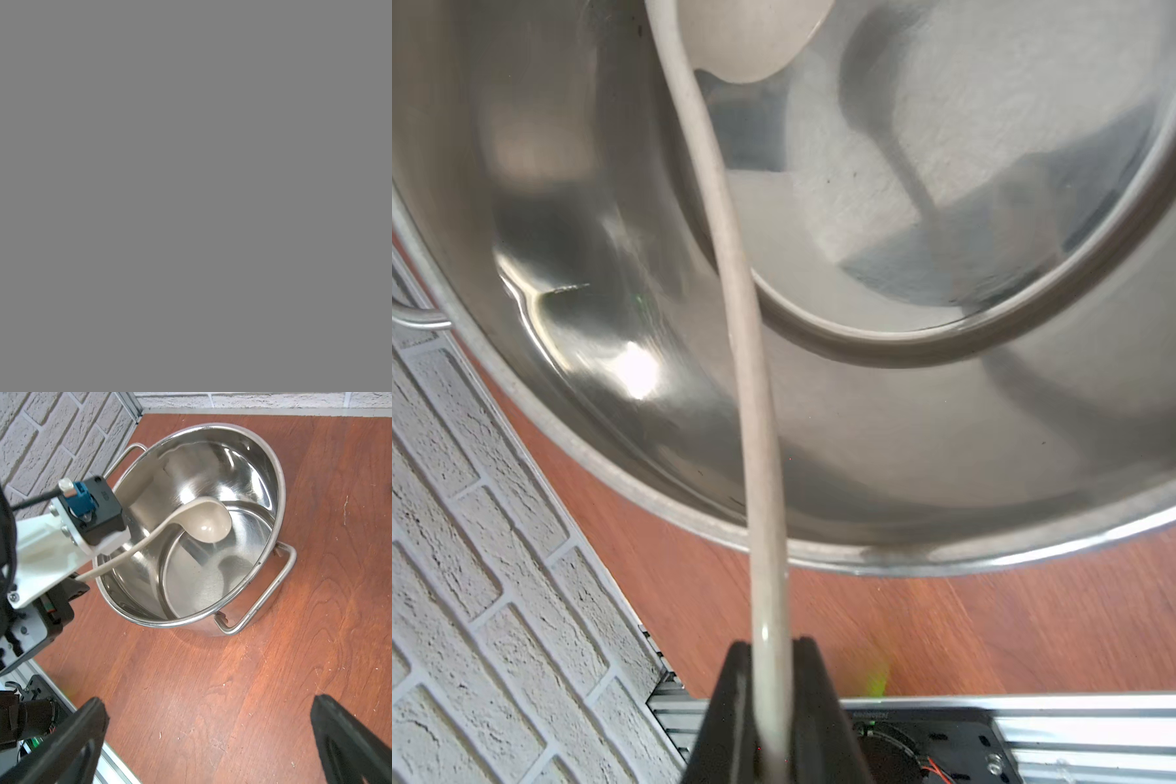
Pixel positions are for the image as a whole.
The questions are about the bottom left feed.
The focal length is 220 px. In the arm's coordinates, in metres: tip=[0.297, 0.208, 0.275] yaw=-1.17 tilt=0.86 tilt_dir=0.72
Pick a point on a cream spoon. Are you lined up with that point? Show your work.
Cream spoon: pixel (210, 525)
Spot straight below the gripper: (273, 681)
Gap right in the image ≈ -0.073 m
Gap up in the image ≈ 0.222 m
Image right, in the arm's axes = (cos(yaw), sin(yaw)) = (cos(-1.17), sin(-1.17)) = (0.390, -0.921)
Image up, in the arm's axes = (-sin(yaw), cos(yaw)) = (0.921, 0.390)
Move = gap right × image right + gap up × image up = -0.073 × (0.390, -0.921) + 0.222 × (0.921, 0.390) = (0.176, 0.154) m
New position = tip + move = (0.297, 0.208) + (0.176, 0.154) = (0.473, 0.362) m
Distance to move = √(0.176² + 0.154²) = 0.234 m
Lined up (within 0.02 m)? 0.234 ≥ 0.02, so no
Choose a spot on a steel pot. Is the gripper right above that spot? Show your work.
Steel pot: pixel (277, 493)
Spot straight below the gripper: (273, 681)
Gap right in the image ≈ 0.035 m
Gap up in the image ≈ 0.195 m
Image right, in the arm's axes = (cos(yaw), sin(yaw)) = (cos(-1.17), sin(-1.17)) = (0.390, -0.921)
Image up, in the arm's axes = (-sin(yaw), cos(yaw)) = (0.921, 0.390)
Move = gap right × image right + gap up × image up = 0.035 × (0.390, -0.921) + 0.195 × (0.921, 0.390) = (0.193, 0.044) m
New position = tip + move = (0.297, 0.208) + (0.193, 0.044) = (0.490, 0.252) m
Distance to move = √(0.193² + 0.044²) = 0.198 m
Lined up (within 0.02 m)? 0.198 ≥ 0.02, so no
